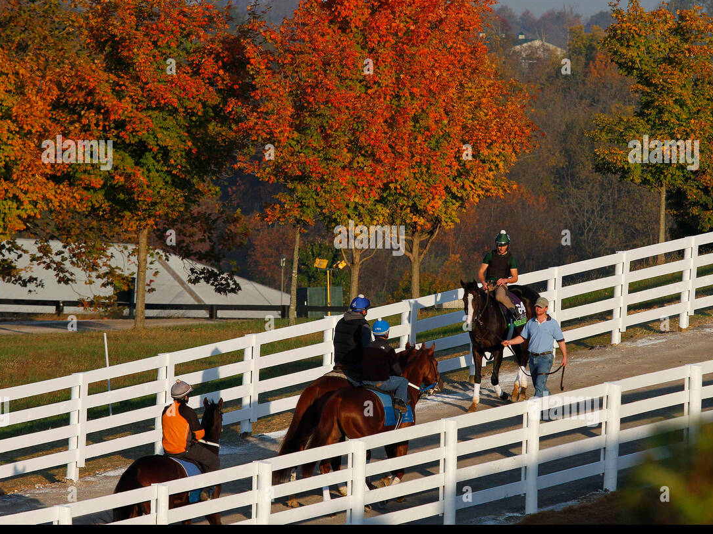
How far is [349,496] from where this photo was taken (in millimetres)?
10005

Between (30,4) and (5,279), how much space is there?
11.2m

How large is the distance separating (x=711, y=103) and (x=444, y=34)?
8771mm

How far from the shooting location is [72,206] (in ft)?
101

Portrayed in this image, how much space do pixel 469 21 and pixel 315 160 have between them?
7820mm

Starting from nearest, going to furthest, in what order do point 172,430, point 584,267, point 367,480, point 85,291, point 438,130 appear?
point 172,430, point 367,480, point 584,267, point 438,130, point 85,291

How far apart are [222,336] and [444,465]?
1898 centimetres

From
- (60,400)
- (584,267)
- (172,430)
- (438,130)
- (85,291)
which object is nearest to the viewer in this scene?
(172,430)

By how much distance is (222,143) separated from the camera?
30.4m

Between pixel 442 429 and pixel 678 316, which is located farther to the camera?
pixel 678 316

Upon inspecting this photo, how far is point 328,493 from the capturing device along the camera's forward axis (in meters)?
11.2

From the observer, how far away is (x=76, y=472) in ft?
46.5

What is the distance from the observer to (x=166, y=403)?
1555 cm

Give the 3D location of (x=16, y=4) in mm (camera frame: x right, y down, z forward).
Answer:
(-12399, -9582, 37365)

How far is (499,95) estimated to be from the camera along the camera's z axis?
34172 millimetres

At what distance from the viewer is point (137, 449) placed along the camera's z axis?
52.7 feet

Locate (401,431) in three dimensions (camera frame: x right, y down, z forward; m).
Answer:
(0.45, 1.64, 10.20)

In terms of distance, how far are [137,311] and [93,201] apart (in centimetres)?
366

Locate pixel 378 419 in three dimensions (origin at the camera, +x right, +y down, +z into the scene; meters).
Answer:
(0.25, 1.72, 11.46)

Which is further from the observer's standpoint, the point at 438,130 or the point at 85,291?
the point at 85,291

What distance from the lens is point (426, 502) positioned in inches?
456

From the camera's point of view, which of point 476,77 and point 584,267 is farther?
point 476,77

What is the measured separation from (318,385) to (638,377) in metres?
3.72
